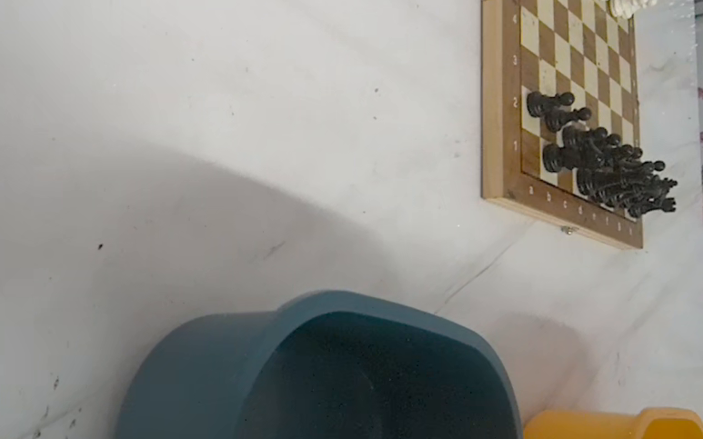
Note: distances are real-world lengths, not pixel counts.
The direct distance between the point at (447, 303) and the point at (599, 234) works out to 0.19 m.
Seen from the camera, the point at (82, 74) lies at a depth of 0.19 m.
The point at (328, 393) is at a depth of 0.27 m.
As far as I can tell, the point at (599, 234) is 0.51 m from the camera.
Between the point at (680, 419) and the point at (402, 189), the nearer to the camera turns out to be the point at (402, 189).
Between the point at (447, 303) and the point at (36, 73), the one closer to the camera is the point at (36, 73).
